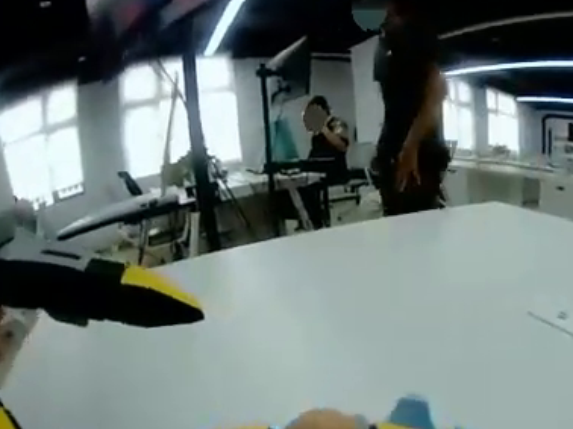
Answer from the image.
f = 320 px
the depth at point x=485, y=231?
About 56.1 cm
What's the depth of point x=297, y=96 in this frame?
About 163.7 cm
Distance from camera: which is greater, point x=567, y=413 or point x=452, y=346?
Point x=452, y=346
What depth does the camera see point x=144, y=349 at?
About 27.6 cm
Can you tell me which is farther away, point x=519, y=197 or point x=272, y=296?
Point x=519, y=197
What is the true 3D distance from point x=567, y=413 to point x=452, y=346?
About 11.9 cm
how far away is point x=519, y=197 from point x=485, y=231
About 288.7 cm
